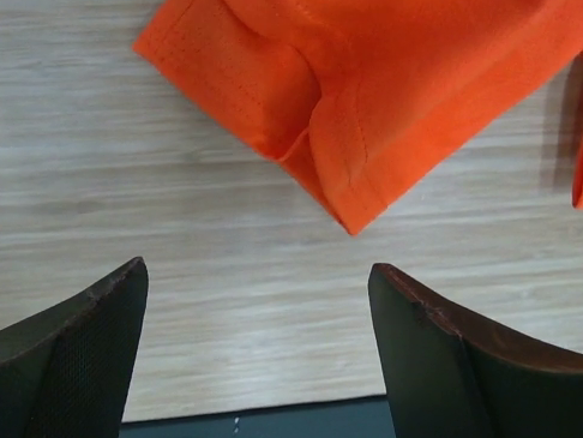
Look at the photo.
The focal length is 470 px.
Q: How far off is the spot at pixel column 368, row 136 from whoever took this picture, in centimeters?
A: 15.1 cm
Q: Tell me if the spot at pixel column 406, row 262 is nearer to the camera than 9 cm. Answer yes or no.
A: no
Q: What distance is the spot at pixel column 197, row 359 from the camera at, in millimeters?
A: 217 mm
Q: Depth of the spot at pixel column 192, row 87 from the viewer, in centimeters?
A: 16.4 cm
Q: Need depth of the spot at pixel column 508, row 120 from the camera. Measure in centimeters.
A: 19.2 cm
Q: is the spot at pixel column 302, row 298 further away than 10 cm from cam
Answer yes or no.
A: yes
